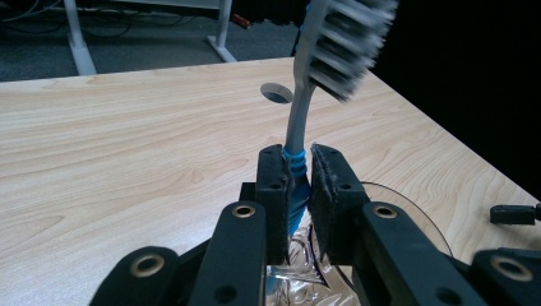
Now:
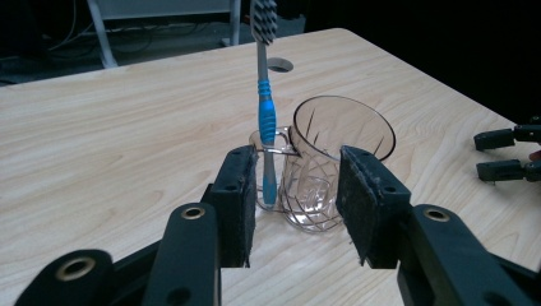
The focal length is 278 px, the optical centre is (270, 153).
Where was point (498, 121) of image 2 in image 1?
[505, 185]
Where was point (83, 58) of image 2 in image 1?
[48, 35]
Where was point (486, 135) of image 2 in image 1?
[505, 210]
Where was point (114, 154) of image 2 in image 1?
[51, 214]
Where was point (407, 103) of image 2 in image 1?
[416, 156]
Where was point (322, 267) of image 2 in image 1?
out of view
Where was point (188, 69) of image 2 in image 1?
[168, 88]
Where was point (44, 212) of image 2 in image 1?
out of view
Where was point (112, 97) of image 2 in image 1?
[63, 121]
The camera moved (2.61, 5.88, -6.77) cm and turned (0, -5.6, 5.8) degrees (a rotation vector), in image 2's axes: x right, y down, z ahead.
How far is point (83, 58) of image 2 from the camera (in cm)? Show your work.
Match in image 1: (48, 35)
Lens distortion: small
Corrected for the turn = (48, 35) rotated by (0, 5.6, -5.8) degrees = (80, 63)
Parallax in y = 63 - 58 = 5 px, too small to triangulate
Depth ≈ 155.6 cm
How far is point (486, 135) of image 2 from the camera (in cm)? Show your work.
Match in image 1: (505, 210)
Lens distortion: small
Corrected for the turn = (505, 210) rotated by (0, 5.6, -5.8) degrees = (561, 188)
Parallax in x = 561 - 486 = 75 px
Pixels from centre = 561 - 270 = 291 px
Depth = (focal length * move right - pixels from centre * move ahead) / parallax = (278 * 2.61 - 291 * (-6.77)) / 75 = (725.58 - (-1970.07)) / 75 = 2695.65 / 75 = 35.9 cm
